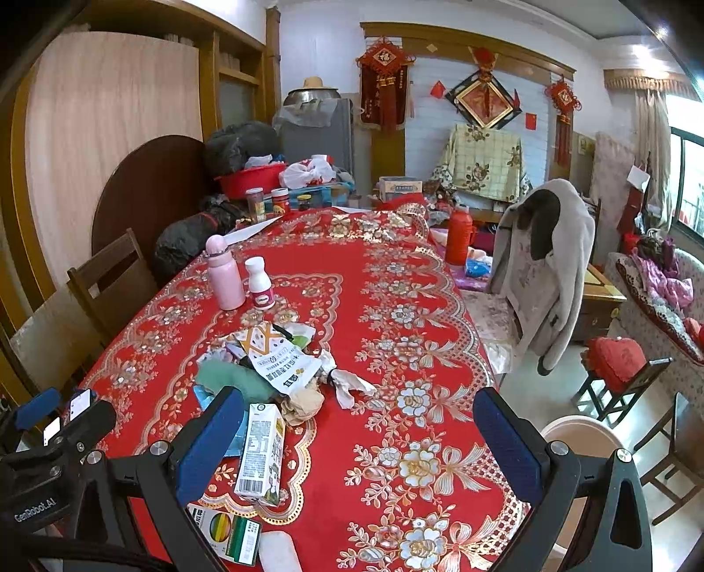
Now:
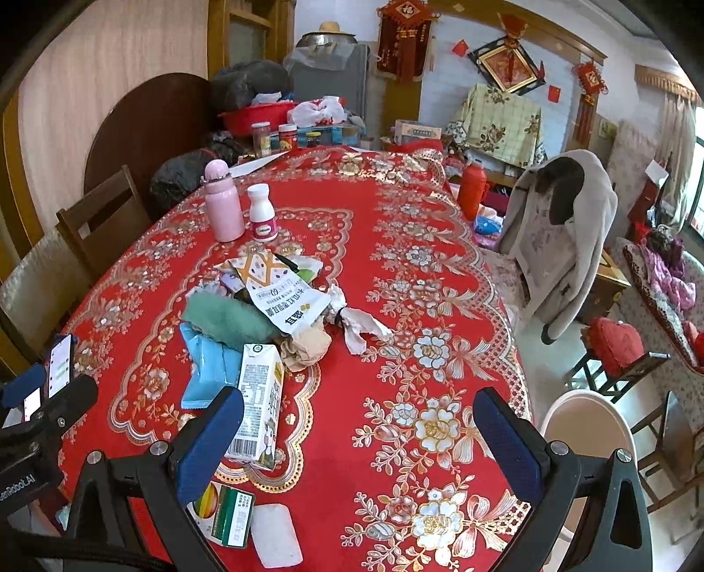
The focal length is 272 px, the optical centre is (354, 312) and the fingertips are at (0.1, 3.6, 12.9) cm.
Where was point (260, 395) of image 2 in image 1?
[264, 445]
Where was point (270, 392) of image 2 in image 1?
[273, 442]
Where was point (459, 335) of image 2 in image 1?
[439, 384]
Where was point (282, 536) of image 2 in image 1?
[285, 557]
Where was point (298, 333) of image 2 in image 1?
[295, 394]
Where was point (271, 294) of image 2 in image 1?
[270, 361]
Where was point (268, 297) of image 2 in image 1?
[268, 364]
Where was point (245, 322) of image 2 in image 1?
[249, 386]
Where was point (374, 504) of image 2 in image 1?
[365, 532]
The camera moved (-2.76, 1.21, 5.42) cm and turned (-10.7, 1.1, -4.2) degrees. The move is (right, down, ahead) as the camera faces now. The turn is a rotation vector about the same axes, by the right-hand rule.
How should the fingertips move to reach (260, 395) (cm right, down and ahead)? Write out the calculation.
Same point in image 1: (264, 445)
Lens distortion: too large to triangulate
Estimated depth ~ 22.8 cm
Right of the camera ~ -8.5 cm
Down from the camera ~ 7.5 cm
From the fingertips = (right, down, depth) - fingertips = (-8.5, 7.5, 22.8) - (0.1, 3.6, 12.9) = (-8.6, 3.9, 9.9) cm
Between the fingers? no
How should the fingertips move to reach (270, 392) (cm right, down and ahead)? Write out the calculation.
Same point in image 1: (273, 442)
Lens distortion: too large to triangulate
Estimated depth ~ 23.6 cm
Right of the camera ~ -7.8 cm
Down from the camera ~ 7.4 cm
From the fingertips = (right, down, depth) - fingertips = (-7.8, 7.4, 23.6) - (0.1, 3.6, 12.9) = (-7.9, 3.8, 10.7) cm
Between the fingers? no
